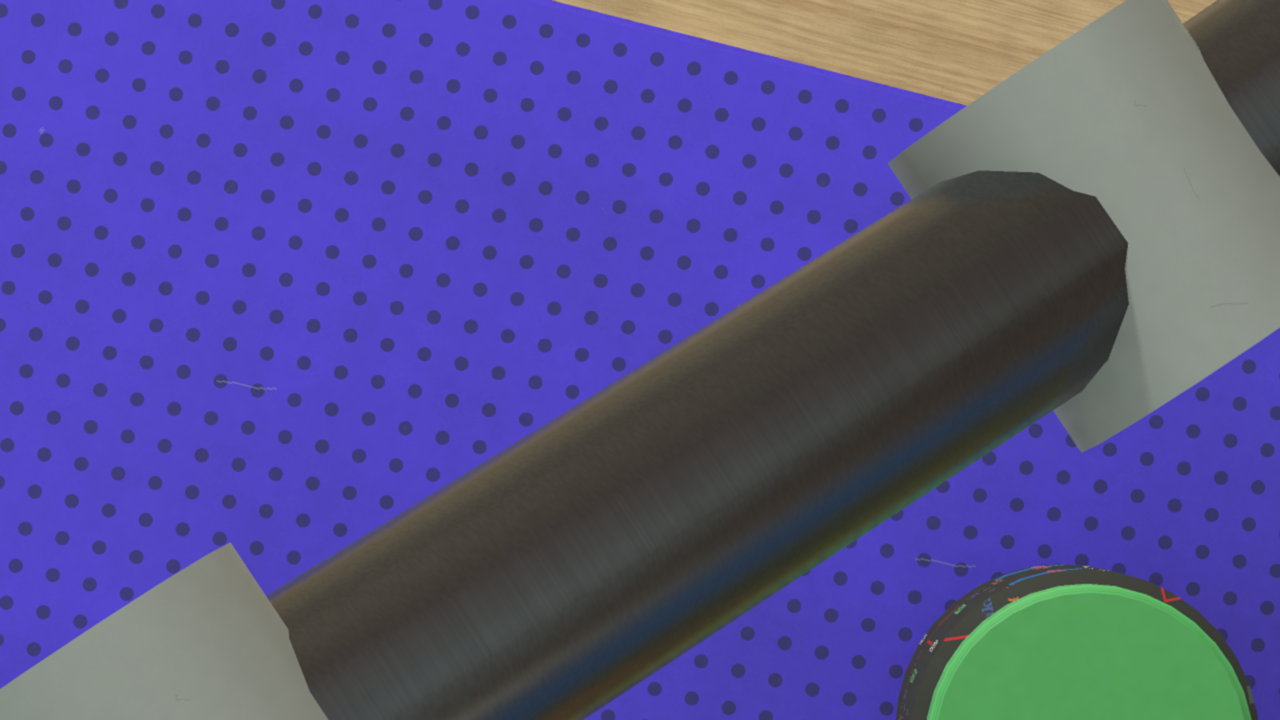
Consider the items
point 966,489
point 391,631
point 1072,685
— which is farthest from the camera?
point 966,489

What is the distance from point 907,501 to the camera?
3.391 ft

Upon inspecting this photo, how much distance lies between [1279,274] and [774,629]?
407 millimetres

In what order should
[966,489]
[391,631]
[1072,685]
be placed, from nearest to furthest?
1. [391,631]
2. [1072,685]
3. [966,489]

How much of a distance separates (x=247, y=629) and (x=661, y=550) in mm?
88

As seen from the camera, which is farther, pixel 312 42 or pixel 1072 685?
pixel 312 42

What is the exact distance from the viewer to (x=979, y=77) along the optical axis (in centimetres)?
239.3

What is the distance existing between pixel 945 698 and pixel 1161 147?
30.8cm

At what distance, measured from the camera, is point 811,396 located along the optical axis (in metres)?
1.01

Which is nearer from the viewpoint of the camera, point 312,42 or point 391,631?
point 391,631

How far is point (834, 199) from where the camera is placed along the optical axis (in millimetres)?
1444

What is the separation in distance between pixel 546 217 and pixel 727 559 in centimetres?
46.1

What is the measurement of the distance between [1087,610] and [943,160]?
0.964 feet

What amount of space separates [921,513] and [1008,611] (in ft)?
0.36

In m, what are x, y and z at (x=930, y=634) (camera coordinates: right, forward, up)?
(0.077, 1.417, -0.073)

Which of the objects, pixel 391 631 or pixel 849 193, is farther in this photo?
pixel 849 193

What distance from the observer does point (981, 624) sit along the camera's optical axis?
1.34 m

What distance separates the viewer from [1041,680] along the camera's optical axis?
1.33 meters

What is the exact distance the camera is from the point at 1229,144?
1.06m

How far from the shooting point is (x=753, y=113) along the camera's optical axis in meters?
1.45

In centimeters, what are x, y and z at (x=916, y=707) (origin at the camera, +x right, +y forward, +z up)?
(7.0, 135.2, -8.8)

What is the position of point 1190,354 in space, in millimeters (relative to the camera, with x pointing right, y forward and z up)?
(109, 1051, 1)

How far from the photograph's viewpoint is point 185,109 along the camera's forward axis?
144.6 cm
